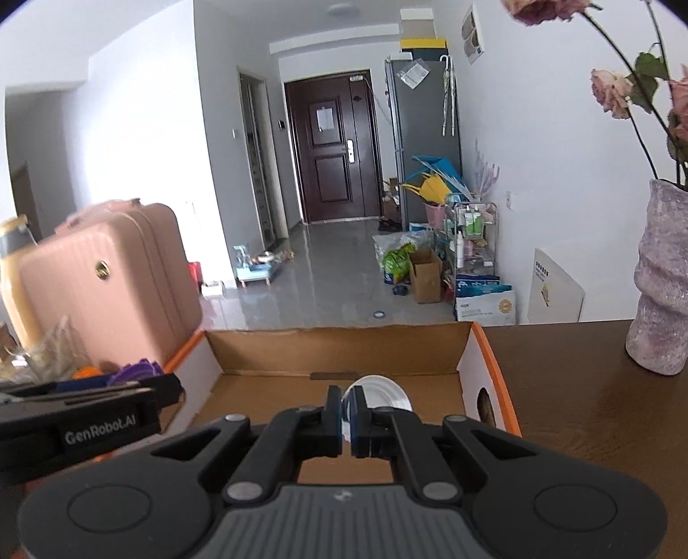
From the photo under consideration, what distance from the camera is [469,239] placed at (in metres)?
1.748

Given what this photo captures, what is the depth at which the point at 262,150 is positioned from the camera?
3.672 m

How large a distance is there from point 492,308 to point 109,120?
3411 millimetres

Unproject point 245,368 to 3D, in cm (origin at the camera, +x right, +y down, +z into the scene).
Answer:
(-12.6, 11.1, 39.9)

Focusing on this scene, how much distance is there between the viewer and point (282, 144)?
4.003 metres

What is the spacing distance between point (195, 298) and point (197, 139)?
7.712 feet

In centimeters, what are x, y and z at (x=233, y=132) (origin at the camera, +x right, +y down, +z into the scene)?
(-102.3, -139.6, 278.6)

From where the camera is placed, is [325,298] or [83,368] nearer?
[83,368]

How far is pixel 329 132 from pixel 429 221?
2419 mm

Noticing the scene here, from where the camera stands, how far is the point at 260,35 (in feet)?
10.501

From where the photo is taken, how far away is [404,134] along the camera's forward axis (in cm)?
257.8

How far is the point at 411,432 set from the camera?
0.078 metres

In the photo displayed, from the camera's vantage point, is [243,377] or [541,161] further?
[541,161]

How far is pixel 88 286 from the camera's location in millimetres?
344

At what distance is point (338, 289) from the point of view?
2586 millimetres

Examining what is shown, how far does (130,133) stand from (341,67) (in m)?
2.813

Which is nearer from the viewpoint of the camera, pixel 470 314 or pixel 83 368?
pixel 83 368

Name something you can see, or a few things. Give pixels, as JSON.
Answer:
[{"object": "white lid", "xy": [381, 392]}]
